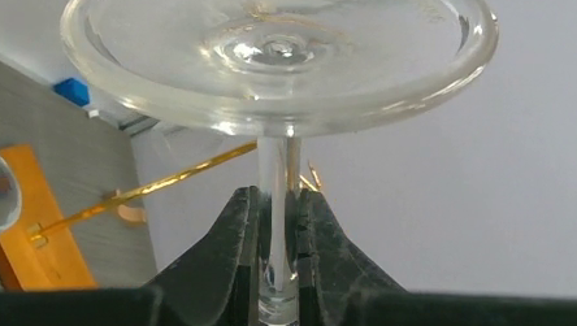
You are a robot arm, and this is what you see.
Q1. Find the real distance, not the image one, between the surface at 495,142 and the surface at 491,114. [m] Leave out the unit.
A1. 0.045

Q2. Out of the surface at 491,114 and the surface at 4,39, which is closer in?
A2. surface at 4,39

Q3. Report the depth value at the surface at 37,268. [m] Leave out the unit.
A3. 0.613

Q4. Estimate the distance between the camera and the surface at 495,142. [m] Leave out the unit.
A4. 0.845

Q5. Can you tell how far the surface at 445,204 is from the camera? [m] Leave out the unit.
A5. 0.841

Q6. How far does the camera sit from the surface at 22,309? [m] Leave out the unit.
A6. 0.034

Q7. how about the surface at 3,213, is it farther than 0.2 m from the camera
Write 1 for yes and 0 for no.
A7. 1

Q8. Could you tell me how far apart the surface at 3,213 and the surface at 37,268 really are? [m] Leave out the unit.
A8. 0.264

